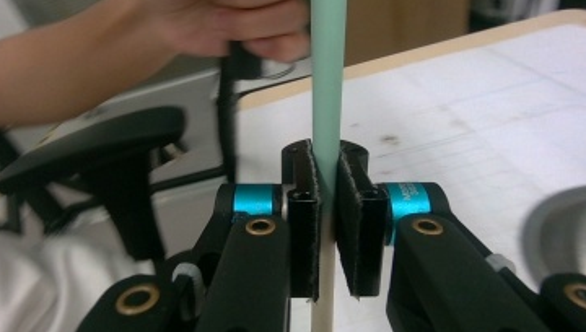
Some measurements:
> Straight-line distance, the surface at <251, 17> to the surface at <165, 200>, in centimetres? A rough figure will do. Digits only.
150
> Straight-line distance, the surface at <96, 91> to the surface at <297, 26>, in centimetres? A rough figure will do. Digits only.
21
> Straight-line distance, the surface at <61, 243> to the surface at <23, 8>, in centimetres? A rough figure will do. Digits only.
265
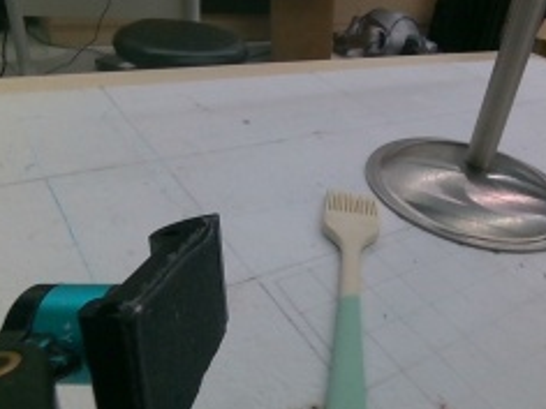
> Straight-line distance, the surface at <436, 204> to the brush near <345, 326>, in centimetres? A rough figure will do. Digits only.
12
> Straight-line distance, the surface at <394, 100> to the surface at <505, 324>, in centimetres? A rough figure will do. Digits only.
29
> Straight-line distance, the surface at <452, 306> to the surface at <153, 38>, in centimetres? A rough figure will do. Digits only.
120
